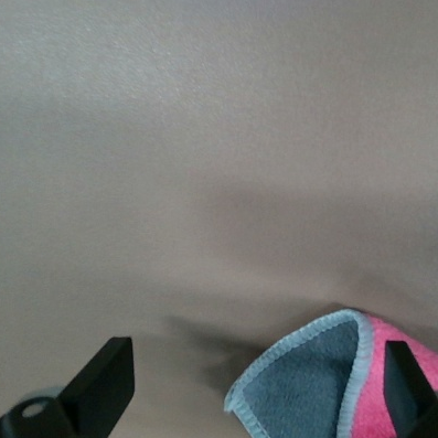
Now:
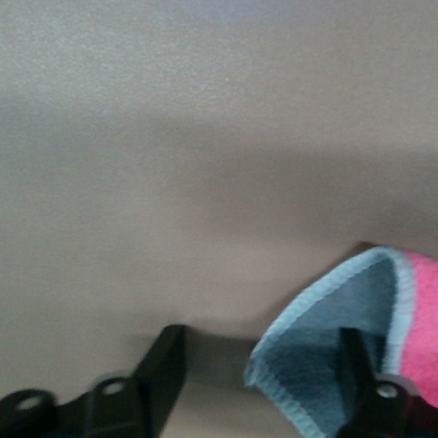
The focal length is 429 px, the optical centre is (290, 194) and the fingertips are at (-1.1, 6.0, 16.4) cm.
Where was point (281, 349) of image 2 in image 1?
[258, 385]
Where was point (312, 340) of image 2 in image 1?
[285, 380]
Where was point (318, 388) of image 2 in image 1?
[285, 422]
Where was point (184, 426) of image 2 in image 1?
[166, 424]
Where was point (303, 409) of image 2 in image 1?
out of view
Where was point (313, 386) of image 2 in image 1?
[281, 420]
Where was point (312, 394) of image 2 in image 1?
[279, 426]
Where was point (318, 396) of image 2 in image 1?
[284, 429]
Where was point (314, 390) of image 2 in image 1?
[282, 423]
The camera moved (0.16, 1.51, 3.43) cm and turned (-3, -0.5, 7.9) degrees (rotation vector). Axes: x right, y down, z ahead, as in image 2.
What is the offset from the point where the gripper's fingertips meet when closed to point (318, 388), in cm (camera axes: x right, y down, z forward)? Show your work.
In image 1: (285, 422)
Lens distortion: small
Corrected for the turn = (285, 422) rotated by (3, 0.5, -7.9) degrees = (318, 392)
Disparity in y = 392 - 388 = 4 px, too small to triangulate
Estimated depth ≈ 14.7 cm
Right of the camera = (x - centre x) · depth / focal length = (318 - 290) · 14.7 / 429 = 1.0 cm
Down from the camera = (y - centre y) · depth / focal length = (388 - 194) · 14.7 / 429 = 6.6 cm
From the fingertips = (right, down, depth) - fingertips = (1.0, 6.6, 14.7) - (-1.1, 6.0, 16.4) = (2.1, 0.6, -1.7) cm
Is that point where the fingertips would close? maybe
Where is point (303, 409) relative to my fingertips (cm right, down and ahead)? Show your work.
In image 1: out of view, so can't triangulate
Estimated depth ≈ 14.6 cm
Right of the camera = (x - centre x) · depth / focal length = (303 - 290) · 14.6 / 429 = 0.4 cm
Down from the camera = (y - centre y) · depth / focal length = (409 - 194) · 14.6 / 429 = 7.3 cm
From the fingertips = (right, down, depth) - fingertips = (0.4, 7.3, 14.6) - (-1.1, 6.0, 16.4) = (1.5, 1.3, -1.8) cm
Is that point where the fingertips would close? maybe
